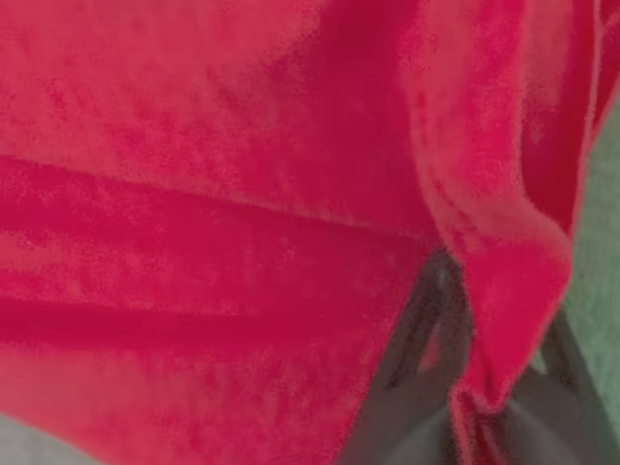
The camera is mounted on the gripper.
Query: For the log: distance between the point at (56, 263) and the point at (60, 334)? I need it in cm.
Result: 1.0 centimetres
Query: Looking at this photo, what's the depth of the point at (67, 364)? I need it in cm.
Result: 11.7 centimetres
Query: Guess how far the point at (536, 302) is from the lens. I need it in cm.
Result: 8.2 centimetres
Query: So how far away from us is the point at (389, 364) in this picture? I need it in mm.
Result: 82 millimetres
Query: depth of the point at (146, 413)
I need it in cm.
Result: 11.5 centimetres
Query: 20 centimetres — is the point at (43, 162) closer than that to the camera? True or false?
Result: true
